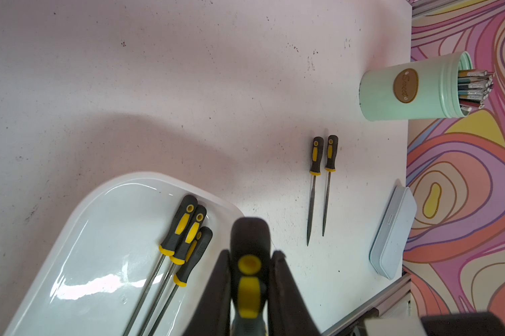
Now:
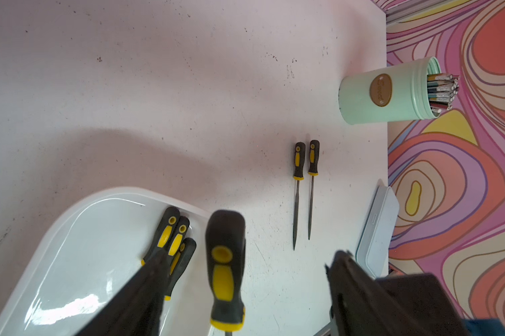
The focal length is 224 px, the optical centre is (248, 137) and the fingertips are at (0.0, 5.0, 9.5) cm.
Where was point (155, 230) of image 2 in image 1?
[173, 217]
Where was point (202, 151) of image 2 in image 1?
[220, 141]
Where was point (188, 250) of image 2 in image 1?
[204, 238]
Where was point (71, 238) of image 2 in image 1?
[93, 219]
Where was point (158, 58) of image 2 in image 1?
[180, 45]
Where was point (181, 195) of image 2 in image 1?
[199, 184]
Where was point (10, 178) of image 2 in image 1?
[38, 158]
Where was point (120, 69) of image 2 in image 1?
[142, 55]
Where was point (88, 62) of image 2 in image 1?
[112, 46]
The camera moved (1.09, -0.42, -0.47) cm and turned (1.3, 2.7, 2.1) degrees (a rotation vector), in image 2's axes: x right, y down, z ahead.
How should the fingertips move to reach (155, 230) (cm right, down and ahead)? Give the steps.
Same point in image 1: (173, 217)
Lens distortion: small
With the camera's turn undone = (173, 217) rotated by (-1.3, -2.7, -2.1) degrees = (164, 227)
Disparity in x = 164 - 155 = 9 px, too small to triangulate
Depth by eye ≈ 25.0 cm
Right of the camera ≈ -10.4 cm
Down from the camera ≈ 9.8 cm
Offset = (right, down, depth) - fingertips = (-10.4, 9.8, 25.0) - (0.0, 5.0, 9.5) = (-10.4, 4.8, 15.5) cm
Between the fingers? no
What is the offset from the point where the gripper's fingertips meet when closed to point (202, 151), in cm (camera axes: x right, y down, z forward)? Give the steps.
Same point in image 1: (220, 141)
Lens distortion: small
With the camera's turn undone = (220, 141) rotated by (-1.3, -2.7, -2.1) degrees = (209, 147)
Disparity in x = 209 - 202 = 7 px, too small to triangulate
Depth by eye ≈ 28.8 cm
Right of the camera = (x - centre x) * depth / focal length = (202 - 248) * 28.8 / 224 = -5.9 cm
Down from the camera = (y - centre y) * depth / focal length = (151 - 137) * 28.8 / 224 = 1.8 cm
Offset = (right, down, depth) - fingertips = (-5.9, 1.8, 28.8) - (0.0, 5.0, 9.5) = (-5.9, -3.2, 19.3) cm
Between the fingers? no
